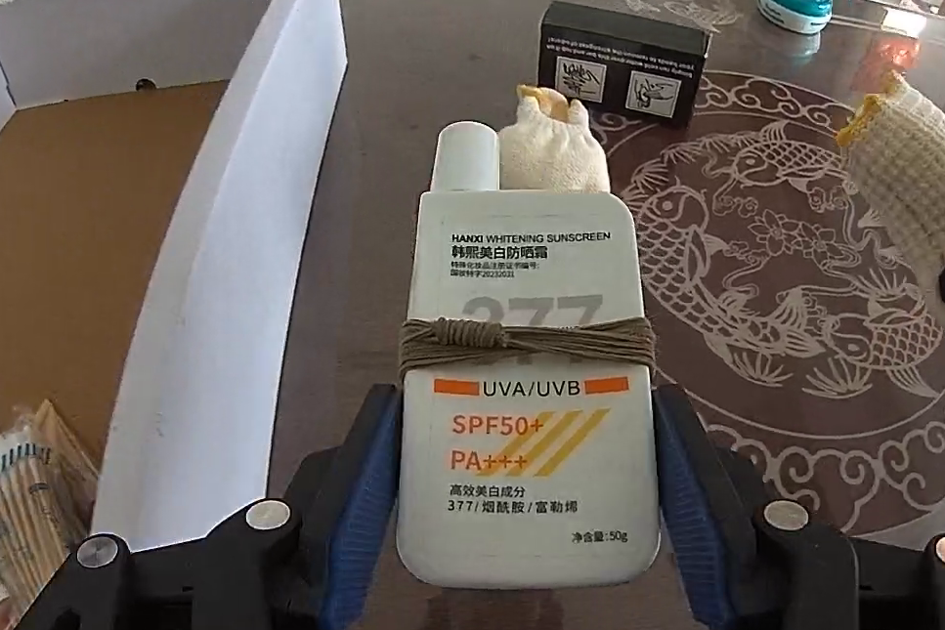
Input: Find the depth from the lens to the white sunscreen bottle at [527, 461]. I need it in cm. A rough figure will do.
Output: Roughly 11 centimetres
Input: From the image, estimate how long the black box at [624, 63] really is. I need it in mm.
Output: Roughly 99 millimetres
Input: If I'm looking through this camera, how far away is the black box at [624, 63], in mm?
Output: Roughly 350 millimetres
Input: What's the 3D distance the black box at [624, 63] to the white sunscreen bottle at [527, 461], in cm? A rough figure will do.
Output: Roughly 29 centimetres
